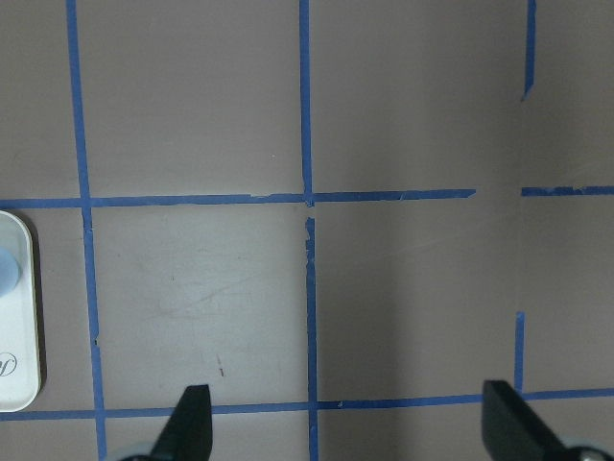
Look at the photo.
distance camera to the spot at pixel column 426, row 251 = 19.7 in
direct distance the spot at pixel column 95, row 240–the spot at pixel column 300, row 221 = 8.9 in
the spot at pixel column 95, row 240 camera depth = 19.1 in
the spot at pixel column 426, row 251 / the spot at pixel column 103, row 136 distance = 14.7 in
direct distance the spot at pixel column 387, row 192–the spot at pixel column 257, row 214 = 5.7 in
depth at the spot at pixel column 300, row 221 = 19.4 in
